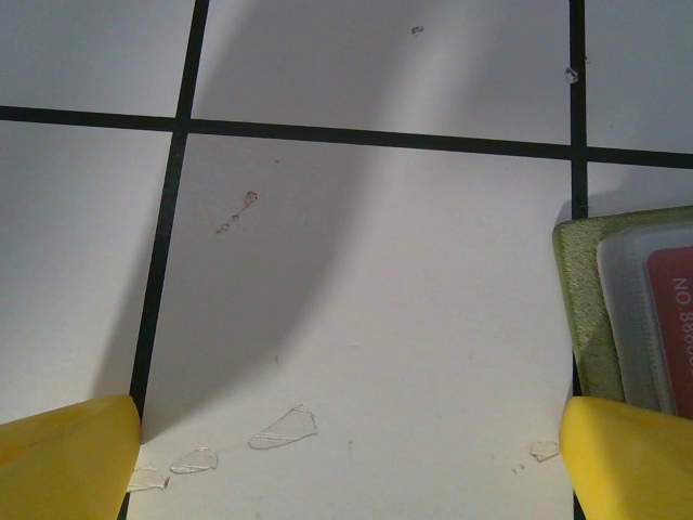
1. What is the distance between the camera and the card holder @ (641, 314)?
Close to 9.3 cm.
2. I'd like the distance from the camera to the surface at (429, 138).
It's about 10.6 cm away.
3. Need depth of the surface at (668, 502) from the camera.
Roughly 6.5 cm.
